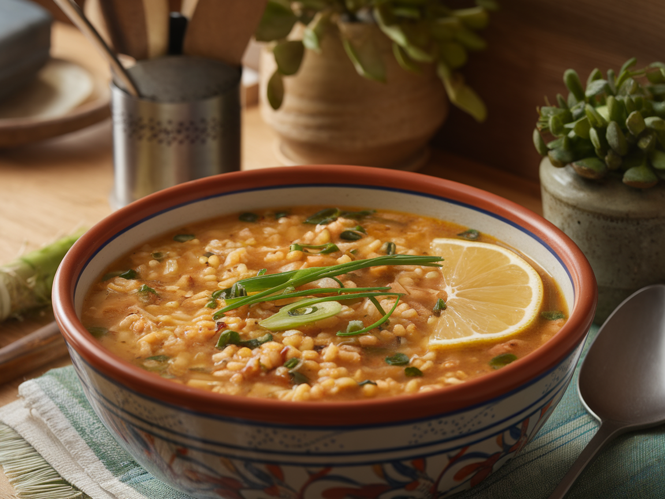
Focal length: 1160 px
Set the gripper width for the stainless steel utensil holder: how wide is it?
0.065 metres
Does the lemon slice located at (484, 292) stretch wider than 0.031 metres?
yes
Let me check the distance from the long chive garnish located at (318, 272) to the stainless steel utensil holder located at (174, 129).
0.173 metres
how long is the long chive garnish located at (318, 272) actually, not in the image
0.078 metres
